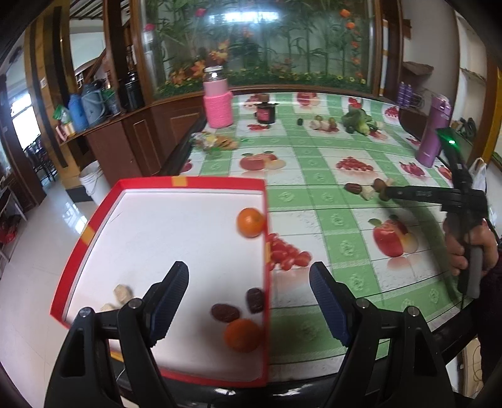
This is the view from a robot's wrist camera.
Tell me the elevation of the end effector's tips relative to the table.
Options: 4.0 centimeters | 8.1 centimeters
8.1 centimeters
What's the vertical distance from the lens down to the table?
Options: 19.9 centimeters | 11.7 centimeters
19.9 centimeters
